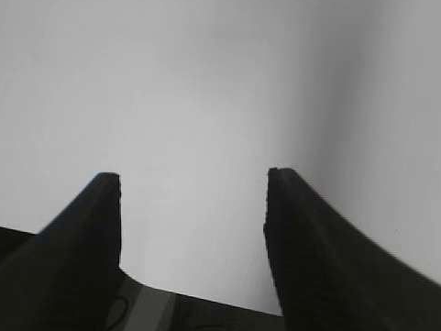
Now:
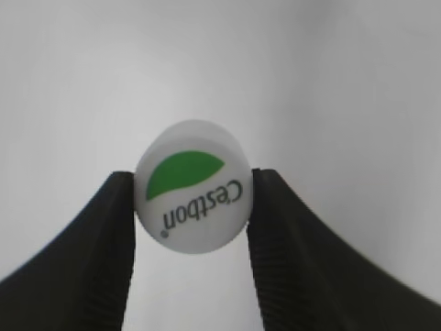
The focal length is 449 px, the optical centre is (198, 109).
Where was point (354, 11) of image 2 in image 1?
out of view
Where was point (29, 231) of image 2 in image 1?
[16, 113]
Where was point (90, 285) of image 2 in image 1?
on the gripper
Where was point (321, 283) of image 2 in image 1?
on the gripper
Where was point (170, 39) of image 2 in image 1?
out of view
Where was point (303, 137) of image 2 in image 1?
[257, 47]
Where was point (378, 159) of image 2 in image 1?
[321, 73]
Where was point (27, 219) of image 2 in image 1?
[15, 101]
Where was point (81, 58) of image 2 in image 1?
out of view
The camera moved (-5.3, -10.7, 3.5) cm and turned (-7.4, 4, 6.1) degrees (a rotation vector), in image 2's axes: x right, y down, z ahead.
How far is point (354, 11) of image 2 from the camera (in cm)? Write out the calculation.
In image 1: out of view, so can't triangulate
Estimated depth ≈ 26.0 cm
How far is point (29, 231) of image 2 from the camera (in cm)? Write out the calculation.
In image 1: (16, 113)
Lens distortion: small
Without the rotation = (16, 113) rotated by (7.4, -4, -6.1) degrees = (-24, 76)
Parallax in y = 76 - 231 = -155 px
Pixels from centre = 76 - 109 = -33 px
Depth = (focal length · move down - pixels from centre · move ahead) / parallax = (449 · (-10.7) - (-33) · 3.5) / (-155) = (-4804.3 - (-115.5)) / (-155) = -4688.8 / (-155) = 30.3 cm
